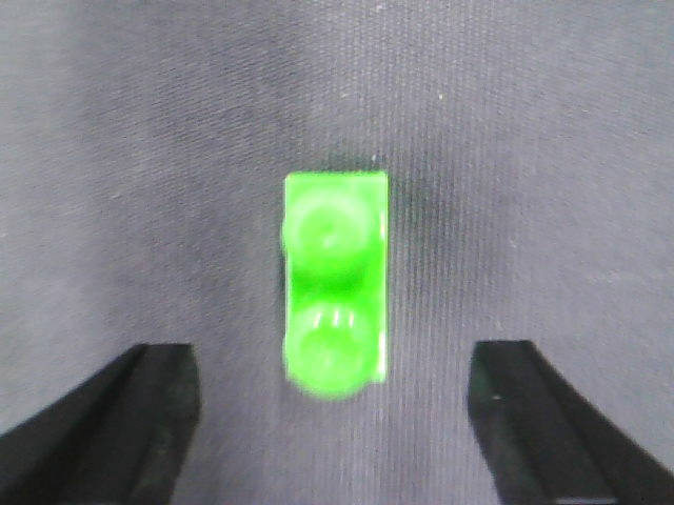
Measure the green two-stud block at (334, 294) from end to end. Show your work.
Actual span ≈ 6.3 cm
Opposite edges: (334, 173), (334, 398)
Span in the image = 398 − 173 = 225 px
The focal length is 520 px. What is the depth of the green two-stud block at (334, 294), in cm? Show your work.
Distance = focal length × actual span ÷ span in the image = 520 × 6.3 ÷ 225 = 14.6 cm
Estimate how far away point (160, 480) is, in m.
0.083
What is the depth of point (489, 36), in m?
0.164
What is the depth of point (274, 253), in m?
0.185
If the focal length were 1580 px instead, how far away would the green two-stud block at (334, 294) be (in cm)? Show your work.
Distance = focal length × actual span ÷ span in the image = 1580 × 6.3 ÷ 225 = 44.2 cm
